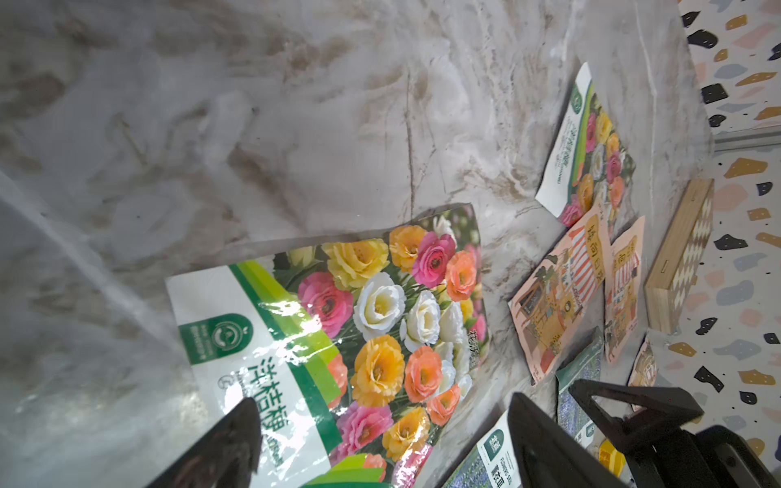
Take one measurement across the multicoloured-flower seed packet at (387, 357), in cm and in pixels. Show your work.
Real size ~ 17.7 cm
Edge pixels: (206, 402), (489, 333)
Size in the image = sqrt((489 - 206)**2 + (402 - 333)**2) = 291 px
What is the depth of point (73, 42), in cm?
8.1
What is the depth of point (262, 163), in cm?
11.3
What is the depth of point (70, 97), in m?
0.08
